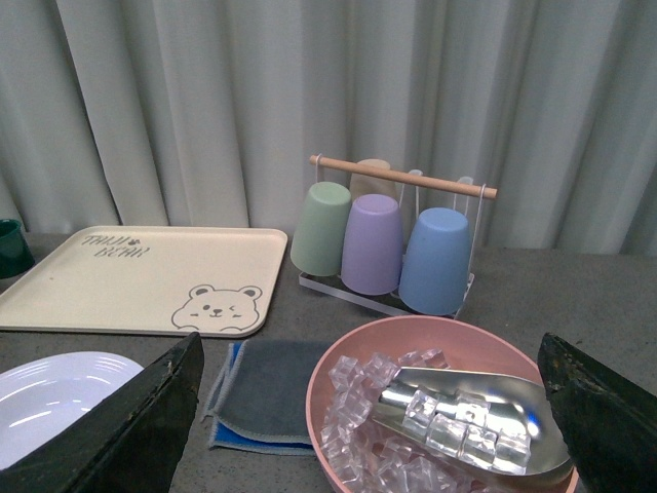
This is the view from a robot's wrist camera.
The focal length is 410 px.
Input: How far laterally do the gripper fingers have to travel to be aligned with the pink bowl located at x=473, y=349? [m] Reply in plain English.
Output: Should be 0.128 meters to the right.
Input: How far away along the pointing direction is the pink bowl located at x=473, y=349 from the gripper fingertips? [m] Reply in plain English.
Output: Close to 0.211 meters.
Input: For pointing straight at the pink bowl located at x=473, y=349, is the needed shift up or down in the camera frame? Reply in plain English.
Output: Down.
